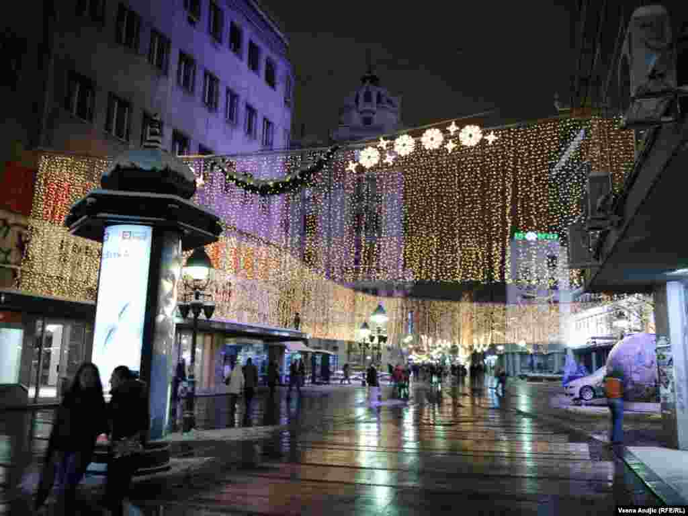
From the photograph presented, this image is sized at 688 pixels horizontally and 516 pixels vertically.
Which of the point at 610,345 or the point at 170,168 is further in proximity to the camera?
the point at 610,345

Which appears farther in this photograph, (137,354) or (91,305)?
(91,305)

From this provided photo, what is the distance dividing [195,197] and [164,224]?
56.8 ft

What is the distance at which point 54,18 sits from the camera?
22.8 m

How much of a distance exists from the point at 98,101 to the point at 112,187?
57.9 feet

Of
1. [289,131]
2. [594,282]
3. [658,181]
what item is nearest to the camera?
[658,181]

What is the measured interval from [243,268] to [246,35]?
14.8 m

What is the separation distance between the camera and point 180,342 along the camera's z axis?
31.9 metres

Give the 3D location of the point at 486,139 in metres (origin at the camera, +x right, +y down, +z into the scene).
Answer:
(3.32, -2.76, 13.62)

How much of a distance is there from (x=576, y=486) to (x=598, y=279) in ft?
20.4

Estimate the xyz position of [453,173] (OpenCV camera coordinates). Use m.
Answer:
(3.37, -2.62, 18.06)

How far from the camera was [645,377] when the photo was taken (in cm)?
2356

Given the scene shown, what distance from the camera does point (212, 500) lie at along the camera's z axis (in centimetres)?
743

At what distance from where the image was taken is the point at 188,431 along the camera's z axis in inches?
527

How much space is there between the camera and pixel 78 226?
33.2 ft

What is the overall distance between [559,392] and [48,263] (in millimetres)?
32216

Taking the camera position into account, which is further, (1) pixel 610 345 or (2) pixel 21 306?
(1) pixel 610 345

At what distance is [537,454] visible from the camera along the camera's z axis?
11.9 metres

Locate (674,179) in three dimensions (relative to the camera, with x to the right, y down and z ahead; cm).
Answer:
(368, -87, 651)

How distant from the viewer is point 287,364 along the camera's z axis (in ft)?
162

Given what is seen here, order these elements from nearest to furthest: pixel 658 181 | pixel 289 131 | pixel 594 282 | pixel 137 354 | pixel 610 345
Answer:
1. pixel 658 181
2. pixel 137 354
3. pixel 594 282
4. pixel 289 131
5. pixel 610 345

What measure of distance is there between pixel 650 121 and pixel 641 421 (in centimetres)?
1567

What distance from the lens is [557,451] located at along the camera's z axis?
1237 cm
